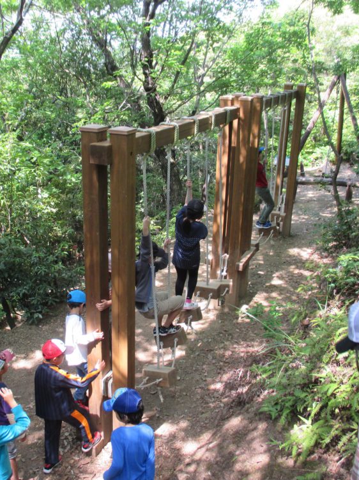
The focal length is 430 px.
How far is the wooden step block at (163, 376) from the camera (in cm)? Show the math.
Opposite edges: (143, 375), (176, 377)
Real size ~ 32.4 cm
Size in pixels = sqrt((176 - 143)**2 + (377 - 375)**2) = 33 px
Depth = focal length * real size / size in pixels = 430 * 32.4 / 33 = 422.2 cm
